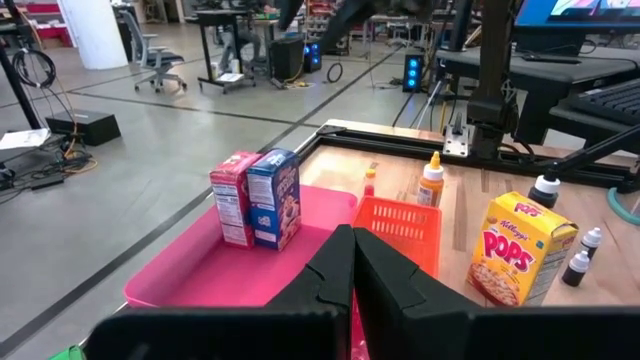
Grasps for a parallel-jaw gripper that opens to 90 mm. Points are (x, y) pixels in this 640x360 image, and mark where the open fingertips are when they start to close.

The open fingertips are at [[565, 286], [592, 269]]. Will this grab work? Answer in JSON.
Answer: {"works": true}

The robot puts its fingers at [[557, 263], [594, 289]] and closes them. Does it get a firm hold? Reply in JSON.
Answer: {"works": true}

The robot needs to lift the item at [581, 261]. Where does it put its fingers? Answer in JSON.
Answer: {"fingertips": [[560, 265], [591, 286]]}

